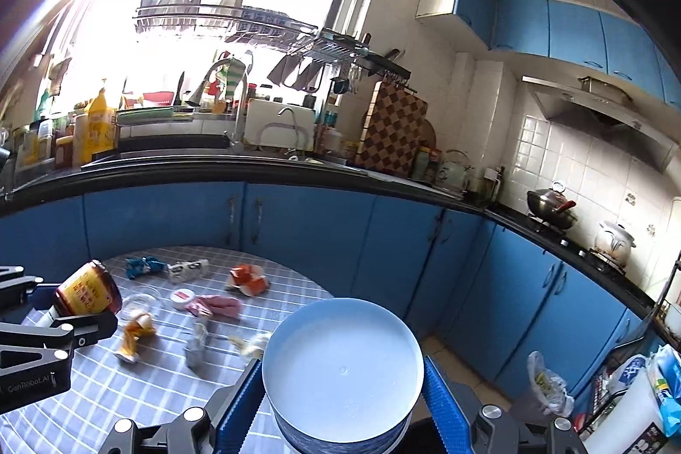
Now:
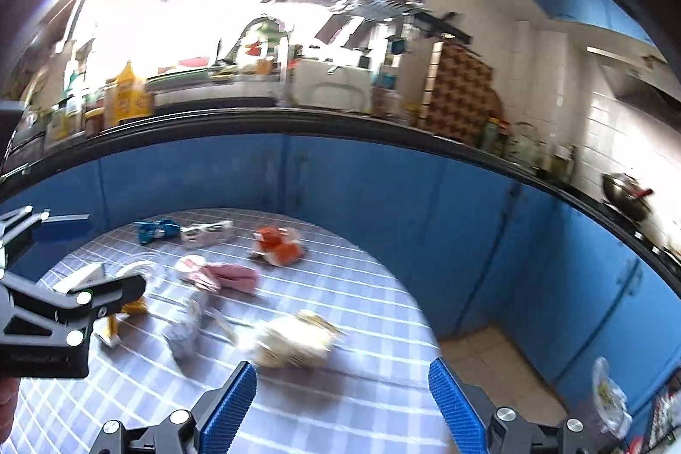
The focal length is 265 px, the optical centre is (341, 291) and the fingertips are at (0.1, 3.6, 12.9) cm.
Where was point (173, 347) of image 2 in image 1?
[190, 357]
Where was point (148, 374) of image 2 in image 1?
[170, 380]
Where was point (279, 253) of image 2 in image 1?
[251, 286]
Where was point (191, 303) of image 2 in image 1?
[199, 325]
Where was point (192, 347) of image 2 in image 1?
[202, 358]
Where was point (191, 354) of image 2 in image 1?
[201, 363]
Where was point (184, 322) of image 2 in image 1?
[197, 338]
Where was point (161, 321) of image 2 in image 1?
[170, 341]
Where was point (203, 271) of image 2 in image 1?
[198, 301]
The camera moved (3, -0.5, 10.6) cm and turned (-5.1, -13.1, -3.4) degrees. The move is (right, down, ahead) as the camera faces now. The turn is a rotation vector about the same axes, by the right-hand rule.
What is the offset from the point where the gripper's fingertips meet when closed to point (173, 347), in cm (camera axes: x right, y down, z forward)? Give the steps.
In image 1: (190, 357)
Lens distortion: noticeable, but triangulation still works here
Without the rotation = (190, 357) rotated by (5.1, 13.1, 3.4) degrees = (261, 321)
Shift in x = 261 - 173 = 88 px
Pixels from centre = 261 - 341 = -80 px
Depth = (focal length * move right - pixels from centre * move ahead) / shift = (265 * 3 - (-80) * 10.6) / 88 = (795 - (-848)) / 88 = 1643 / 88 = 18.7 cm
Right of the camera ~ -14.1 cm
Down from the camera ~ 4.7 cm
Offset = (right, down, depth) - fingertips = (-14.1, 4.7, 18.7) - (0.1, 3.6, 12.9) = (-14.2, 1.1, 5.8) cm
Would the fingertips close on that exact spot? no
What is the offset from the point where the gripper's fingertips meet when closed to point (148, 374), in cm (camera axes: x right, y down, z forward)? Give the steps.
In image 1: (170, 380)
Lens distortion: too large to triangulate
Depth by eye ~ 17.1 cm
Right of the camera ~ -16.2 cm
Down from the camera ~ 7.0 cm
Offset = (right, down, depth) - fingertips = (-16.2, 7.0, 17.1) - (0.1, 3.6, 12.9) = (-16.3, 3.4, 4.2) cm
Would the fingertips close on that exact spot? no
